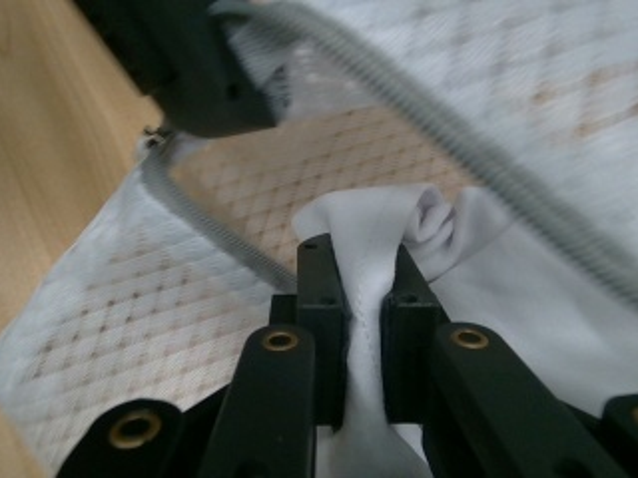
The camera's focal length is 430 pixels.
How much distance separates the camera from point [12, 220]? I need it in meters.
Roughly 0.142 meters from the viewpoint.

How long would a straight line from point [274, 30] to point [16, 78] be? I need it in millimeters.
Estimated: 145 millimeters.

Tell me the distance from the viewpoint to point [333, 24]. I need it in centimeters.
Roughly 6.6 centimeters from the viewpoint.

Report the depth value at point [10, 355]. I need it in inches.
I'd estimate 4.9 inches.

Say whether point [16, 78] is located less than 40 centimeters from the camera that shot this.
Yes.

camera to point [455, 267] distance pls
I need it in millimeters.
Depth: 125 millimeters.

